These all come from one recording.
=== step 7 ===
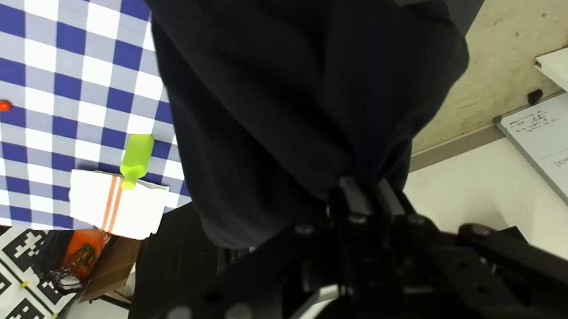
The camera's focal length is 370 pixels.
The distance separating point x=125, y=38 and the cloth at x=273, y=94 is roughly 49.7 cm.
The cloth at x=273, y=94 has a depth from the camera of 17.4 cm.
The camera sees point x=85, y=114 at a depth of 65.9 cm.
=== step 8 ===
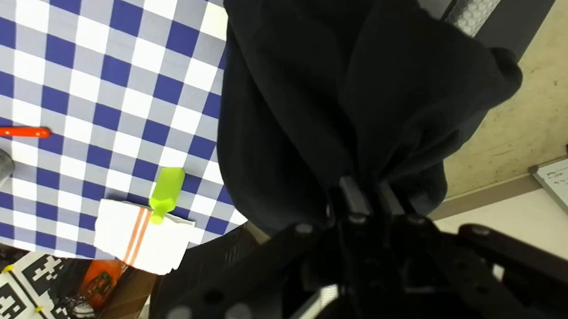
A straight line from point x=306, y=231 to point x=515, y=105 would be 152.5 cm long.
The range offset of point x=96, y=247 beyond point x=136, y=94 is 19.7 cm.
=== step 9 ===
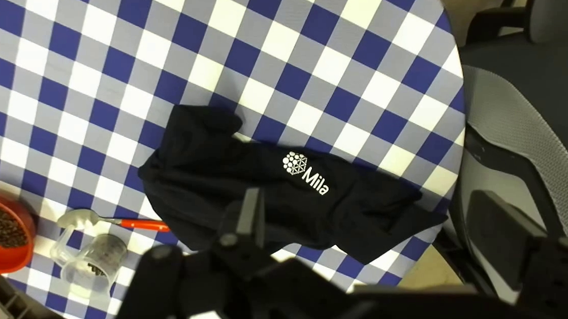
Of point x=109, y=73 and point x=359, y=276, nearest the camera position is point x=109, y=73.
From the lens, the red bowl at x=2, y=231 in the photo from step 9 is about 67.9 cm away.
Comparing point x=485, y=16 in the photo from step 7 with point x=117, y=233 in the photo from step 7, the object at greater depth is point x=485, y=16 in the photo from step 7.
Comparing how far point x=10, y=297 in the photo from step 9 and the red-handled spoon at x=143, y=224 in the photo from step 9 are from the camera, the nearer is the red-handled spoon at x=143, y=224 in the photo from step 9.
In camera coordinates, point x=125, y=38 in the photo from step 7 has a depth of 58.1 cm.
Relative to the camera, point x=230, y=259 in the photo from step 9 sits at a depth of 10.7 cm.
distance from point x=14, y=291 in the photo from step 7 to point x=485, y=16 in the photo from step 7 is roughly 213.5 cm
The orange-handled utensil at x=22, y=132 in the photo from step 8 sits 63.7 cm from the camera.
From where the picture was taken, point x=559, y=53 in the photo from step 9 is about 68.3 cm away.
